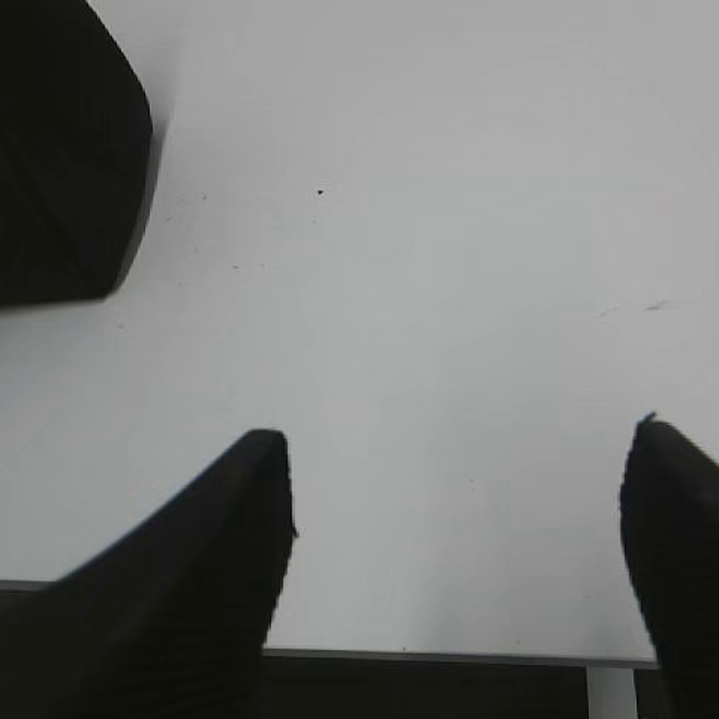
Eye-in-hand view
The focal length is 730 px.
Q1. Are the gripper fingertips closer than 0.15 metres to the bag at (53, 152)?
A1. no

